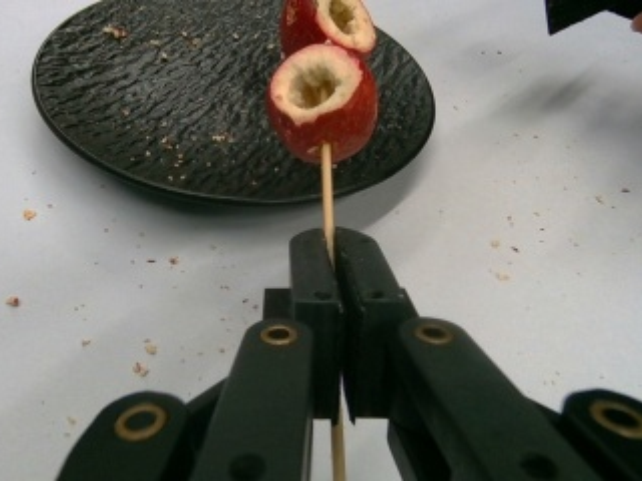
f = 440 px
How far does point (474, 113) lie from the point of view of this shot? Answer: 28.7cm.
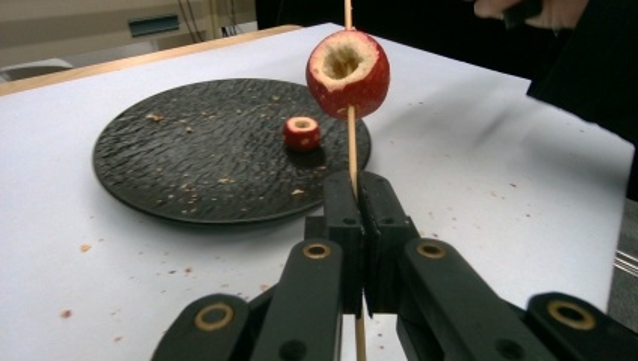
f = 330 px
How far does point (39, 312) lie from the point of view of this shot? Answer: 16.1cm.
